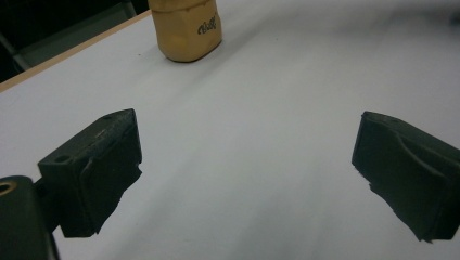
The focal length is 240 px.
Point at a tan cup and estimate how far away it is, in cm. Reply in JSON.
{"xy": [186, 18], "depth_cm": 25.4}
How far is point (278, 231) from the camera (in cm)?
13.2
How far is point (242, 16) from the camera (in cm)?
37.1
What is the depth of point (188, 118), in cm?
21.5
